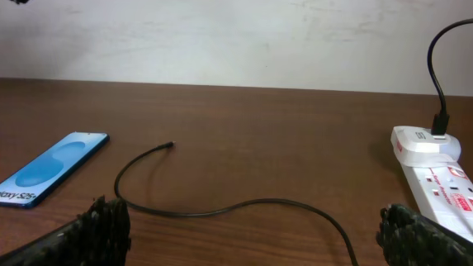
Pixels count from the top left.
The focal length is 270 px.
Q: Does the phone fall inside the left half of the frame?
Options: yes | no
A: yes
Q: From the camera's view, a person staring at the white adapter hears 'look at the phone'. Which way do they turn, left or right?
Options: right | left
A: left
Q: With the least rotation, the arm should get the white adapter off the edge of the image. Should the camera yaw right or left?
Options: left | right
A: left
